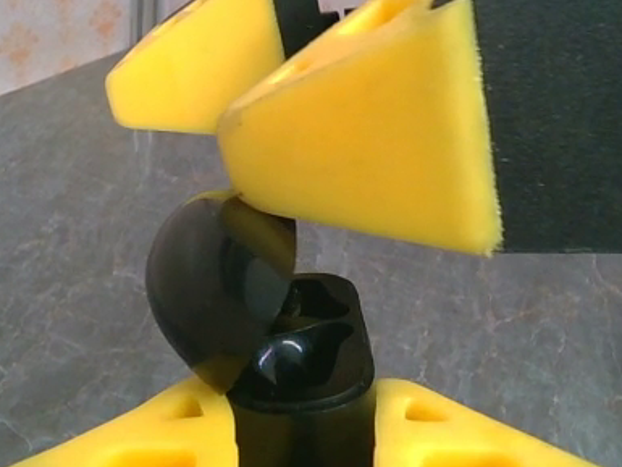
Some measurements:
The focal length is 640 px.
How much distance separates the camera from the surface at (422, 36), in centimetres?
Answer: 7.6 centimetres
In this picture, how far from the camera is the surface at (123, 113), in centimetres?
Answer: 17.6 centimetres
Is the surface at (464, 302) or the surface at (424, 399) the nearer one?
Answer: the surface at (424, 399)
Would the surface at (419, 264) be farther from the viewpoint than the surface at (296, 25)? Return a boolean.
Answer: true
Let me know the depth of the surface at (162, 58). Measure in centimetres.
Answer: 17.6 centimetres
